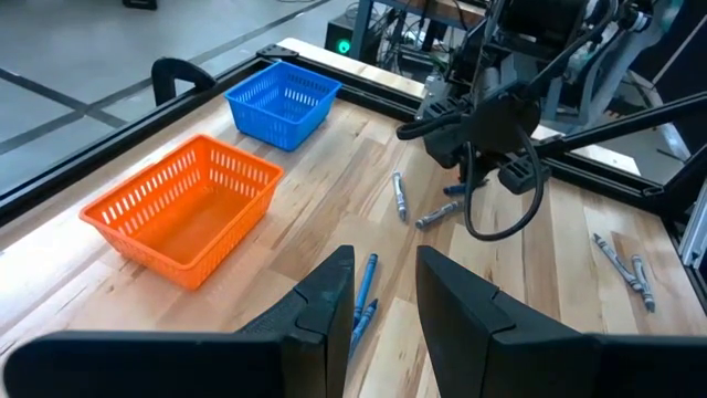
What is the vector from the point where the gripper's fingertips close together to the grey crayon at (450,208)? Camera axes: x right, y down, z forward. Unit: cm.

(11.5, -1.1, 36.4)

